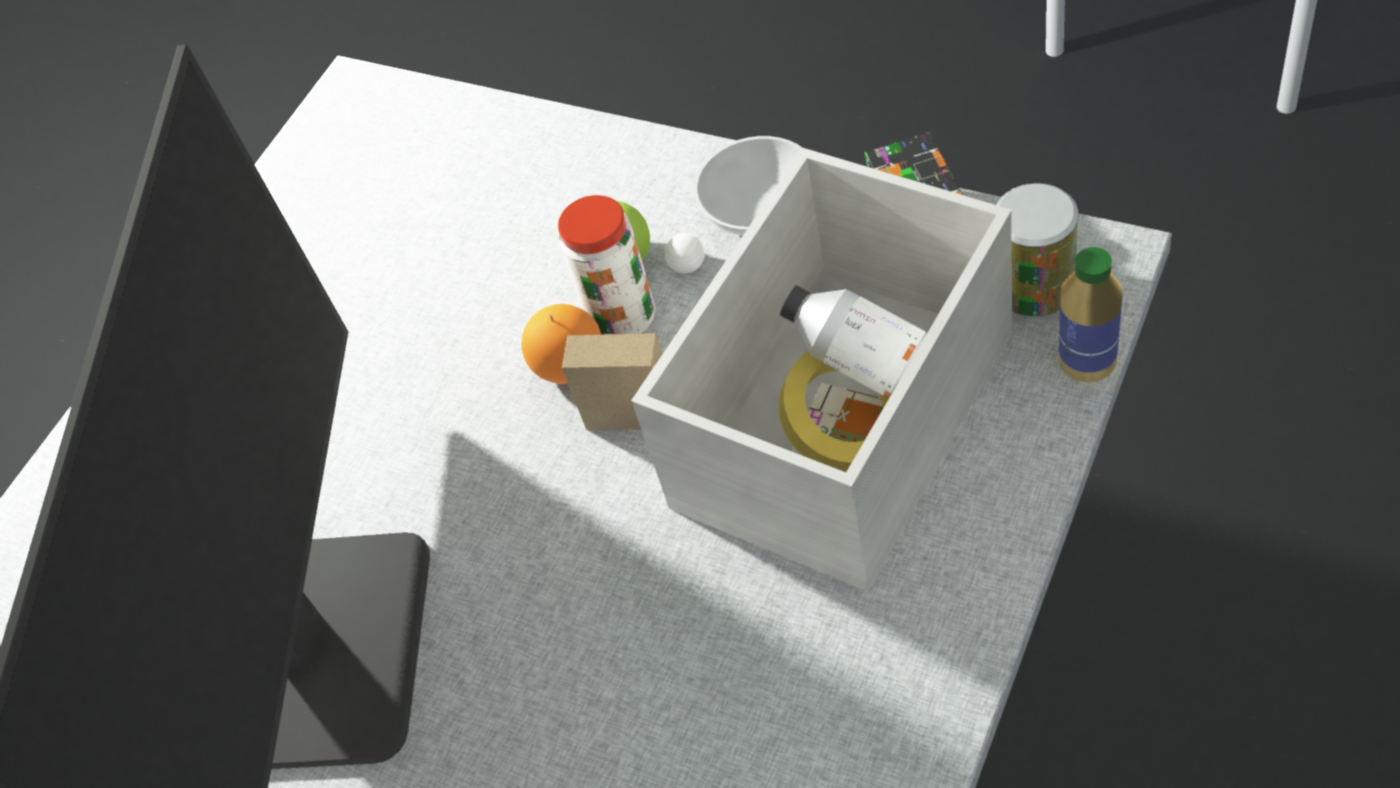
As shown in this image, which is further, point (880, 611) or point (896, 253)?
point (896, 253)

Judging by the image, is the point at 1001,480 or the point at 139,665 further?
the point at 1001,480

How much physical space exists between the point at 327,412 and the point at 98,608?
437mm

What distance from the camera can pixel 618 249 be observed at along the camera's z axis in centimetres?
143.9

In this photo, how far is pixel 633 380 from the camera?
1.41 meters

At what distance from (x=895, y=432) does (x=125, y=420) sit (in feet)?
1.89

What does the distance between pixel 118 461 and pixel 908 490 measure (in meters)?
0.64

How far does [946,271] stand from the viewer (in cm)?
143.4

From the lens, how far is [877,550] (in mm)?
1322

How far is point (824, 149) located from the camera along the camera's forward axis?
256.8 cm

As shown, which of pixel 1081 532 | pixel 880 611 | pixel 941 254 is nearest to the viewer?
pixel 880 611

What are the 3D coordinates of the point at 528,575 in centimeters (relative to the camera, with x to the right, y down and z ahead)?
(-15.2, 16.1, 140.4)

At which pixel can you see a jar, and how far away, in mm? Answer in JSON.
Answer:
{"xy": [606, 265], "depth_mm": 1443}

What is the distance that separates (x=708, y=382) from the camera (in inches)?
54.43

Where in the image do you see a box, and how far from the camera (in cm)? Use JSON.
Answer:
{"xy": [609, 376], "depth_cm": 140.9}

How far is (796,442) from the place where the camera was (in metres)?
1.35

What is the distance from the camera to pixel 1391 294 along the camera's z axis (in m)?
2.23

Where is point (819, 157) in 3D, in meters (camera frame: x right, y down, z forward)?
(0.106, -0.210, 1.405)

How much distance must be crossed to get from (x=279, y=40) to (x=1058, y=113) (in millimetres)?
1442
